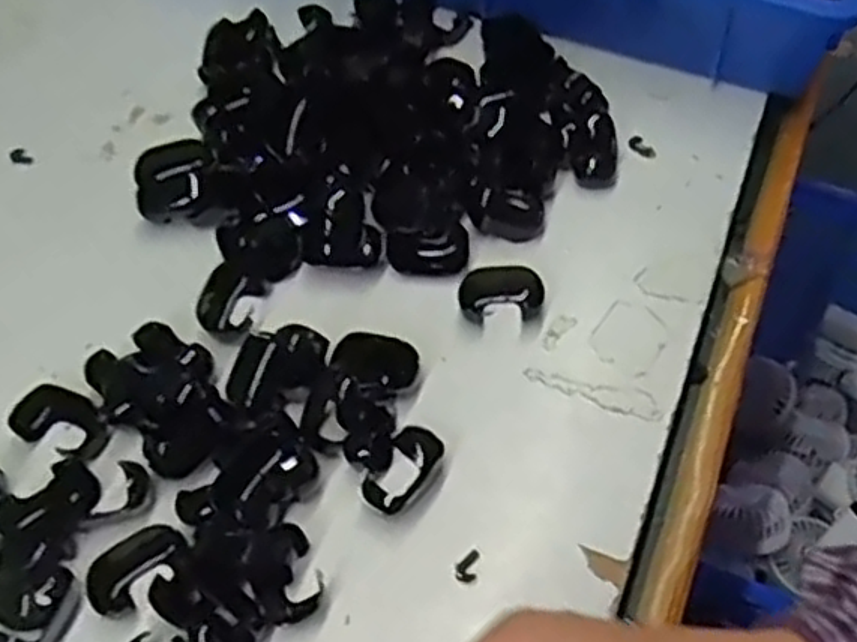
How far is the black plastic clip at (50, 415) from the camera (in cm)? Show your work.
Edges: (13, 406), (109, 436)
Real span ~ 4.7 cm
Span in the image = sqrt((109 - 13)**2 + (436 - 406)**2) = 101 px
Focal length ~ 910 px
Distance from the camera = focal length * real span / span in the image = 910 * 4.7 / 101 = 42.3 cm
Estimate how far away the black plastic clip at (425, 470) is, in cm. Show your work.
Edges: (433, 432), (374, 511)
Real span ~ 4.5 cm
Span in the image = sqrt((433 - 374)**2 + (511 - 432)**2) = 99 px
Distance from the camera = focal length * real span / span in the image = 910 * 4.5 / 99 = 41.4 cm
